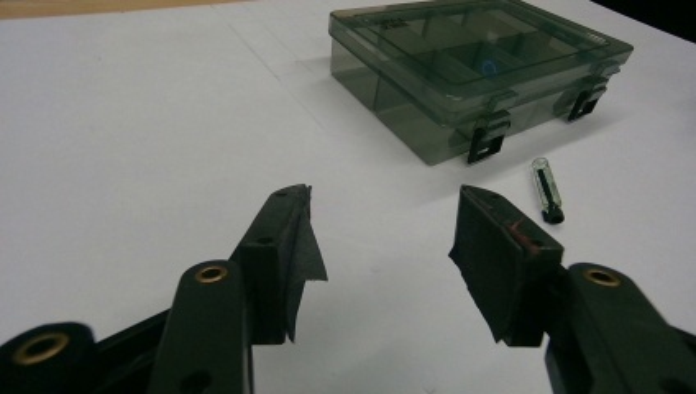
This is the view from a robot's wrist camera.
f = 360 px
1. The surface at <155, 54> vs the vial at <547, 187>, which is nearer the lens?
Of the two, the surface at <155, 54> and the vial at <547, 187>, the one nearest the camera is the vial at <547, 187>.
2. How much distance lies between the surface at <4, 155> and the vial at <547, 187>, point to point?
In the real scene, the surface at <4, 155> and the vial at <547, 187> are separated by 12.1 inches, point to point.
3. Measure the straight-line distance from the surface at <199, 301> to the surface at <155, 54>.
Going straight from the surface at <199, 301> to the surface at <155, 54> covers 11.1 inches.
